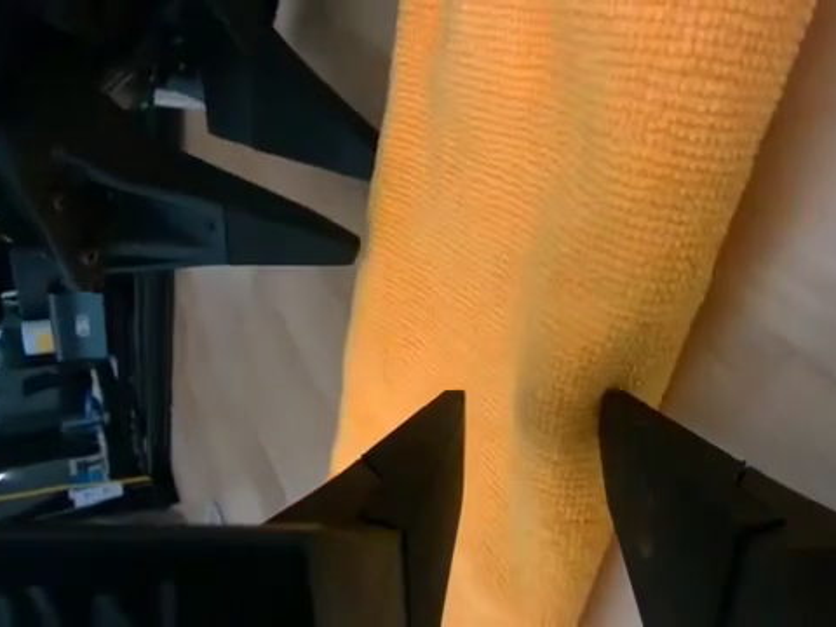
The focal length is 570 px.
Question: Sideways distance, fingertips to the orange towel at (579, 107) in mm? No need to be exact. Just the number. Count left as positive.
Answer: -7

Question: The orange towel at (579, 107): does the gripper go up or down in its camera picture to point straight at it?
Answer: up

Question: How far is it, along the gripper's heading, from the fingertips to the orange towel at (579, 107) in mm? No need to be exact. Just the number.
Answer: 12

